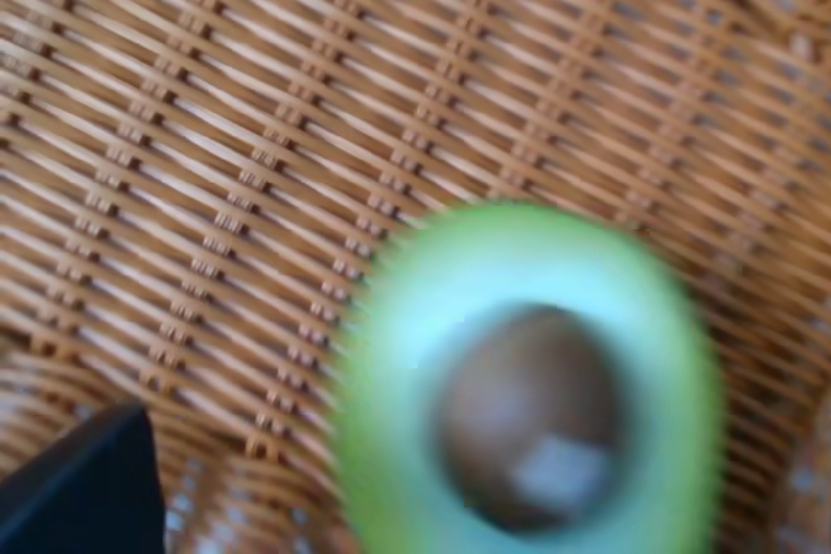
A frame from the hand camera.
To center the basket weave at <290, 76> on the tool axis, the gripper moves 0.043 m left and 0.026 m up.
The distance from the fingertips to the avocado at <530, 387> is 0.041 m.
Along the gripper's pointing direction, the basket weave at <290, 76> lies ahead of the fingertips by 0.100 m.
